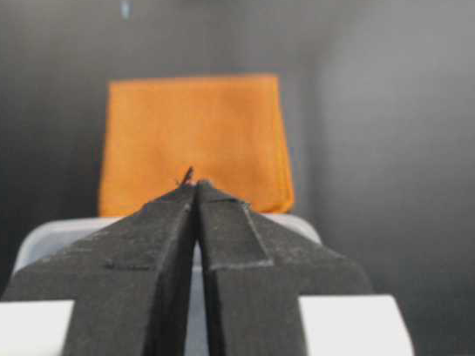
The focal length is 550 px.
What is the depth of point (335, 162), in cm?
48.4
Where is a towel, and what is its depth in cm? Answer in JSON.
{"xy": [196, 127], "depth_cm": 49.1}
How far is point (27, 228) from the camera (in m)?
0.459
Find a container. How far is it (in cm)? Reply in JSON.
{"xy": [304, 224], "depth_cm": 38.6}
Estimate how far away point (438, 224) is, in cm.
45.5
